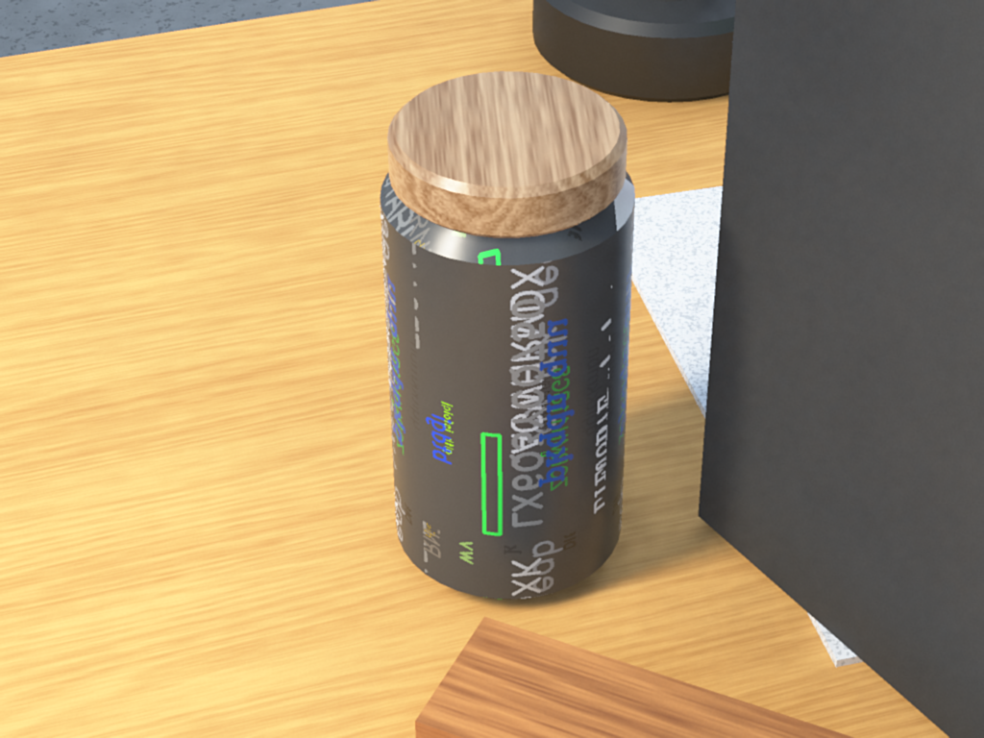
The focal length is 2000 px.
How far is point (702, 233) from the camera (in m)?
0.719
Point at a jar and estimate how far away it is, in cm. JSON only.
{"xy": [507, 330], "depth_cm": 50.9}
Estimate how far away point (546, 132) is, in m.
0.508
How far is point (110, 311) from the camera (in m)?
0.689
